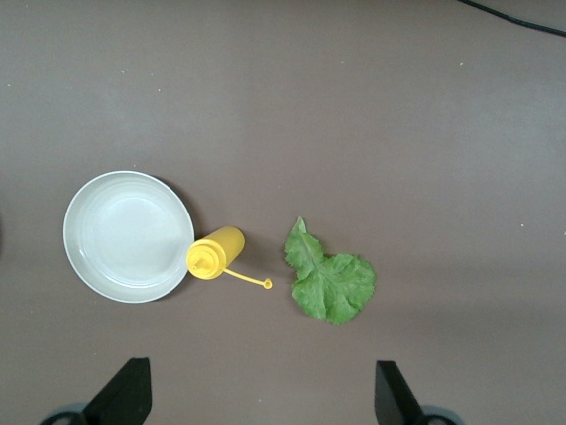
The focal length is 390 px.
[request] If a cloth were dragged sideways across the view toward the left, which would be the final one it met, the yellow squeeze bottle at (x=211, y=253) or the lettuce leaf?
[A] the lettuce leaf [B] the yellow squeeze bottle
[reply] B
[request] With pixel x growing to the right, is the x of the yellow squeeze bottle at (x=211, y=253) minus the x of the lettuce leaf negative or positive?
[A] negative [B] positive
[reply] A
